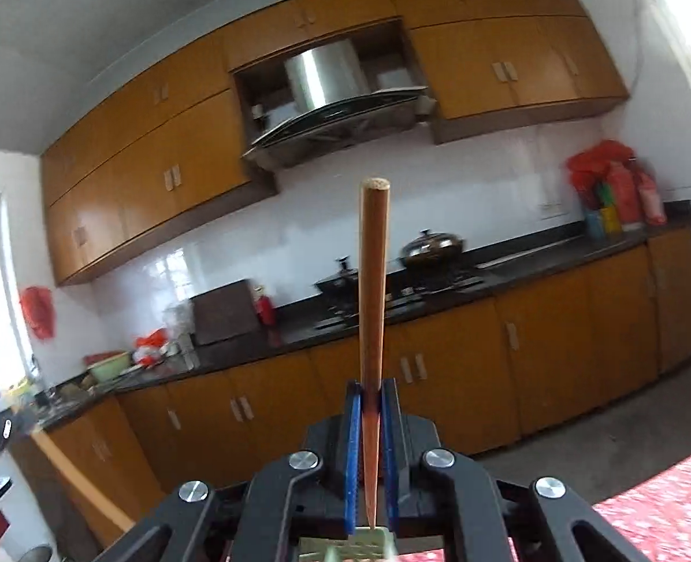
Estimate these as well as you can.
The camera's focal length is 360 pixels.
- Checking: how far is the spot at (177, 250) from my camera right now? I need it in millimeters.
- 2084 millimeters from the camera.
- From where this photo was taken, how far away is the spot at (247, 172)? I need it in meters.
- Maybe 1.590 meters.
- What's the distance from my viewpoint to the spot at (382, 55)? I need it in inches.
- The spot at (382, 55) sits about 70.7 inches away.
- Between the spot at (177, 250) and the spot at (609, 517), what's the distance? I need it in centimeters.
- Best guess: 233.4 centimeters.
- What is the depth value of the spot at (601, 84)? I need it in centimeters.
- The depth is 129.9 centimeters.
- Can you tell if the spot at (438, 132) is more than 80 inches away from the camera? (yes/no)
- No.
